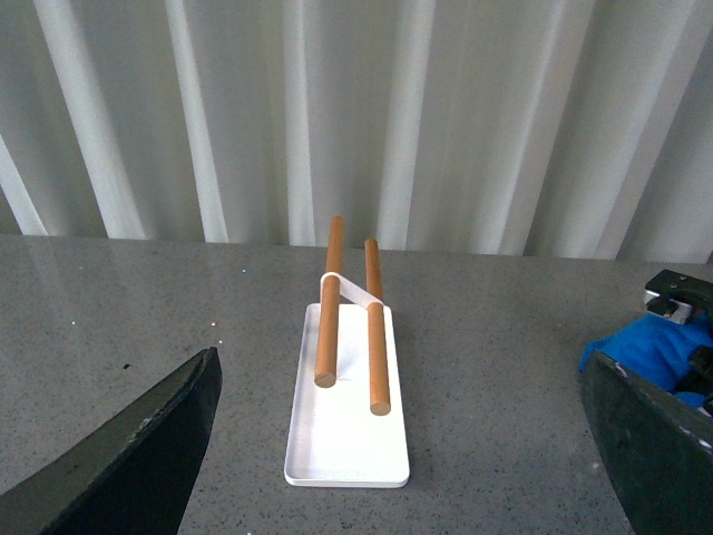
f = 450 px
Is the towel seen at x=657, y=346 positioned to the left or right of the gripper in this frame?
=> right
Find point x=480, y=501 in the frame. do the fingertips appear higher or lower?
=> higher
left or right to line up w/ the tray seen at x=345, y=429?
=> left
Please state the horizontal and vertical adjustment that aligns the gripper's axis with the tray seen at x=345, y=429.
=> left 2 centimeters, then down 27 centimeters
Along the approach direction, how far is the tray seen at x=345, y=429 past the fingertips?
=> 21 centimeters
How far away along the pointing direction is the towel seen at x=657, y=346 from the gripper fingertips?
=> 24 centimeters
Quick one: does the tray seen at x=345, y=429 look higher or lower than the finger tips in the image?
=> lower
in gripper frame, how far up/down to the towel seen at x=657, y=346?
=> down 19 centimeters
